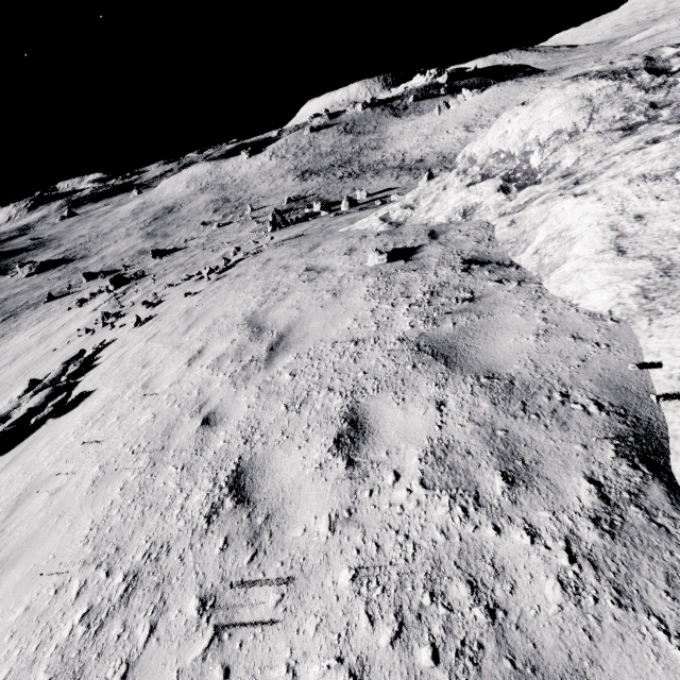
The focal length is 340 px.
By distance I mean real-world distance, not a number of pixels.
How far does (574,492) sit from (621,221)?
308cm

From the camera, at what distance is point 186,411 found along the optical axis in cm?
445

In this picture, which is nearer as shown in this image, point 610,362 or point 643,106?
point 610,362

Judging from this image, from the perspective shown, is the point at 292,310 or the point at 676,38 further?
the point at 676,38

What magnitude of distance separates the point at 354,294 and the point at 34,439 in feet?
23.4

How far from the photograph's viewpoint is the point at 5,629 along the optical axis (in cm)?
268

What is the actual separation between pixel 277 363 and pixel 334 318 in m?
1.07

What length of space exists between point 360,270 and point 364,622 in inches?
213

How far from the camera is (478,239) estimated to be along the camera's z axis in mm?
5633

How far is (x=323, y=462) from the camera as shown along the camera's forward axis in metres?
2.73

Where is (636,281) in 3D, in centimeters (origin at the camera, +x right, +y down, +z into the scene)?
(257, -51, 294)

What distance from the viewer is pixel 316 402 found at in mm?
3445

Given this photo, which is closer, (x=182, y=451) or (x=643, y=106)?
(x=182, y=451)

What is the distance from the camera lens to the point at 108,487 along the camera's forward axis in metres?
3.74

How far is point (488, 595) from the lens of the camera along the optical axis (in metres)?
1.61

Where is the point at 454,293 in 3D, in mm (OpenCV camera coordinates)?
(1405, -569, 4184)

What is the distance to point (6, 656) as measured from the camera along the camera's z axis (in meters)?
2.47

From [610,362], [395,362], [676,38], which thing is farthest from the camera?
[676,38]

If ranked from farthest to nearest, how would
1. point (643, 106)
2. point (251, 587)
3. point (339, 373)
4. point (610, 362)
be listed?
point (643, 106) → point (339, 373) → point (610, 362) → point (251, 587)

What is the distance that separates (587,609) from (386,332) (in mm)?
2891

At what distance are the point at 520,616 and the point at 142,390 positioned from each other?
6108 mm

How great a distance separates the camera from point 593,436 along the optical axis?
2.04 meters

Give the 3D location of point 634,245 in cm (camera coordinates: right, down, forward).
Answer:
(278, -89, 321)
